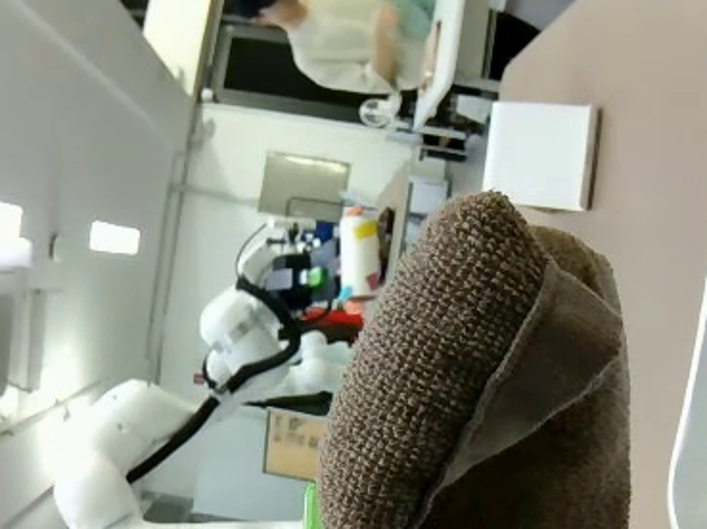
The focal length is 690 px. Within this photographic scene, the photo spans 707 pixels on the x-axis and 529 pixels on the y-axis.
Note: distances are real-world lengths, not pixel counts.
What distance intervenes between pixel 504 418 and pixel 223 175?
213.04 inches

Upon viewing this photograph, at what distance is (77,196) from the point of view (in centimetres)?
369.0

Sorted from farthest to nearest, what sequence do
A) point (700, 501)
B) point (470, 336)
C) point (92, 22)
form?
point (92, 22), point (700, 501), point (470, 336)

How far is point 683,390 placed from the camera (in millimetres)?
436

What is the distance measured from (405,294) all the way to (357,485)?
0.036 meters

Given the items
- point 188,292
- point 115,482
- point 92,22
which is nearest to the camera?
point 115,482

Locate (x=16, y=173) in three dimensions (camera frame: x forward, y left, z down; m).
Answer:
(2.932, 1.530, -0.434)

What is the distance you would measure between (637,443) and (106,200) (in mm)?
4065

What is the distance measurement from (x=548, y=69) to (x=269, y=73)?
14.903ft

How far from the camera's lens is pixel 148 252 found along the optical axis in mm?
5029

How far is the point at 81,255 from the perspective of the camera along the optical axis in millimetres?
3836

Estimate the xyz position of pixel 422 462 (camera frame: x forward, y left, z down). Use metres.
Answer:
(0.121, -0.012, 0.035)

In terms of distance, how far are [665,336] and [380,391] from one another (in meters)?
0.419

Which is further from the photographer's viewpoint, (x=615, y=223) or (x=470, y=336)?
(x=615, y=223)

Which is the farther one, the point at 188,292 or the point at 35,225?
the point at 188,292

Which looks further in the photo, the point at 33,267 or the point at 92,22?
the point at 92,22

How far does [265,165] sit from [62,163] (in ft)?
7.074

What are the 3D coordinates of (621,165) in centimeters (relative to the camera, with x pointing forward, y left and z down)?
(60.6, -24.5, -9.2)

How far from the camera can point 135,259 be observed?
477.7 centimetres

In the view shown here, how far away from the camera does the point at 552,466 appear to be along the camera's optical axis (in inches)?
5.74

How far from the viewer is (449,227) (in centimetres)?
12.6

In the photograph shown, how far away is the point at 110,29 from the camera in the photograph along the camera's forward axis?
3.756m

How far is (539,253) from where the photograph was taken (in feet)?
0.408
